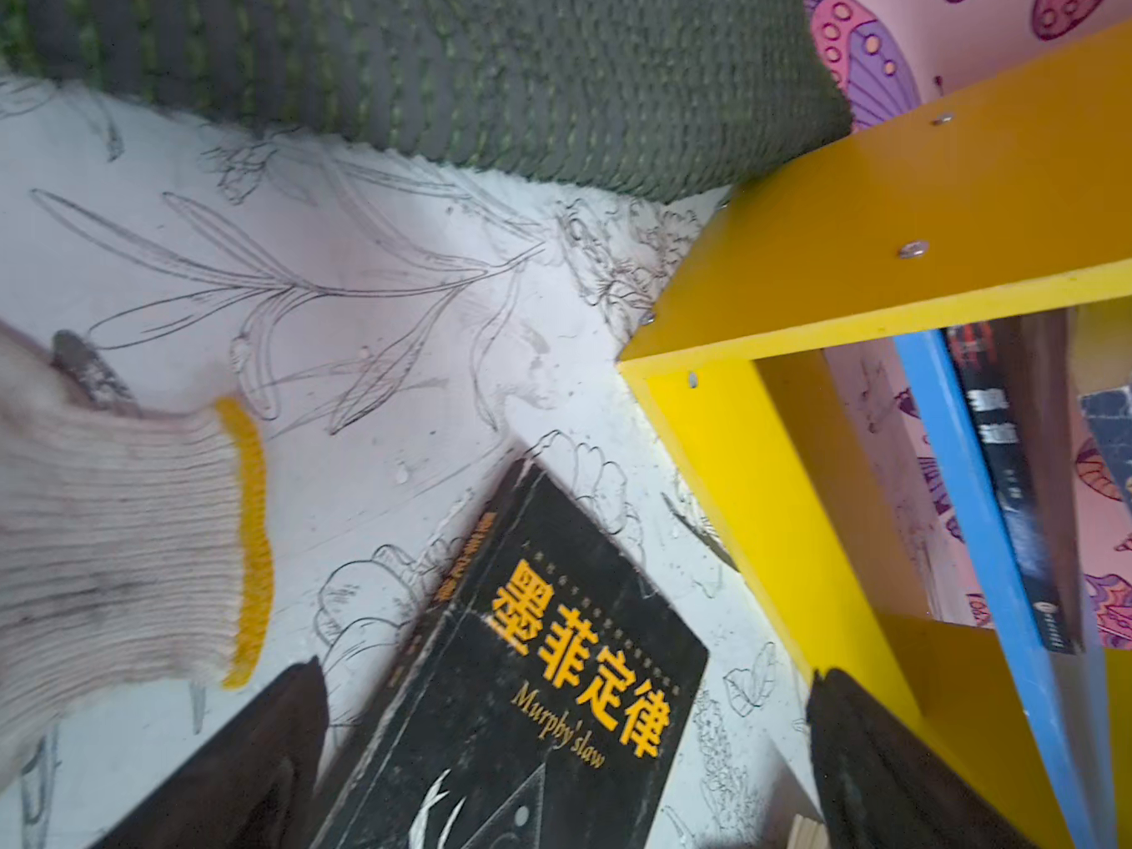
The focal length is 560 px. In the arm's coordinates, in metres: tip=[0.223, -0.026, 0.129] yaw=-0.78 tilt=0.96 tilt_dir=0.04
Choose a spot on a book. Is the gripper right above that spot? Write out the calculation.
Book: at (499, 772)
Where the gripper would land: (288, 602)
Gap right in the image ~ 0.073 m
Gap up in the image ~ -0.064 m
Image right, in the arm's axes = (cos(yaw), sin(yaw)) = (cos(-0.78), sin(-0.78)) = (0.711, -0.703)
Image up, in the arm's axes = (-sin(yaw), cos(yaw)) = (0.703, 0.711)
Move = gap right * image right + gap up * image up = 0.073 * (0.711, -0.703) + (-0.064) * (0.703, 0.711) = (0.007, -0.097) m
Goal = tip + move = (0.223, -0.026) + (0.007, -0.097) = (0.230, -0.123) m
Distance to move = sqrt(0.007**2 + (-0.097)**2) = 0.097 m
Lined up (within 0.02 m)? 0.097 >= 0.02, so no
